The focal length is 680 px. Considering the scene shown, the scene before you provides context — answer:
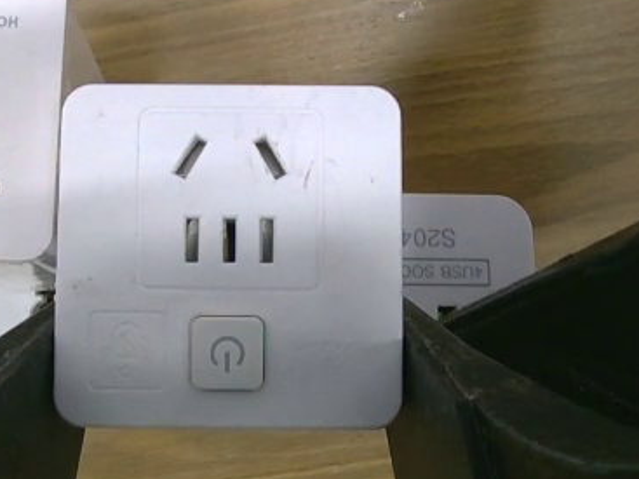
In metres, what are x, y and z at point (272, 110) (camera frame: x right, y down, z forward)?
(-0.008, -0.022, 0.115)

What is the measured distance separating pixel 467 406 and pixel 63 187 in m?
0.071

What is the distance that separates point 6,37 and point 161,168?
39mm

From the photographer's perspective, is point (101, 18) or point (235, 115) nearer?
point (235, 115)

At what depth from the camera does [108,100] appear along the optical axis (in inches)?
4.42

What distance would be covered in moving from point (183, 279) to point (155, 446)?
0.131 metres

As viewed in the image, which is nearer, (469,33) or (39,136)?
(39,136)

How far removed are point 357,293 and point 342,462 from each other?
13.5cm

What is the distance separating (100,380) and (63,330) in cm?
1.0

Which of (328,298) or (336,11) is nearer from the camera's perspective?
(328,298)

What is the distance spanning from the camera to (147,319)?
0.359 feet

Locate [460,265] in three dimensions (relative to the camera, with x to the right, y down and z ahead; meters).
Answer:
(0.036, 0.007, 0.181)

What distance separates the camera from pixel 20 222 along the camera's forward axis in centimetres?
11.1

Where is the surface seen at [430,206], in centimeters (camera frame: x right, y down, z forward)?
(2.9, -0.9, 18.3)

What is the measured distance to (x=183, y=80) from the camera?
198 mm

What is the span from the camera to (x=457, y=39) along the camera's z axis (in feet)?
0.678

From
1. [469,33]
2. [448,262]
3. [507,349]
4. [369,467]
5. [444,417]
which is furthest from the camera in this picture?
[369,467]

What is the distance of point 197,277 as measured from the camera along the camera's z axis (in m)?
0.111

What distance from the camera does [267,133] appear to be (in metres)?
0.114

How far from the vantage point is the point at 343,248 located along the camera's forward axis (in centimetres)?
11.4

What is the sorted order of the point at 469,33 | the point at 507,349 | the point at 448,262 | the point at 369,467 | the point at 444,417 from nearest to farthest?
the point at 444,417, the point at 507,349, the point at 448,262, the point at 469,33, the point at 369,467

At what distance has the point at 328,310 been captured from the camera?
0.113 meters
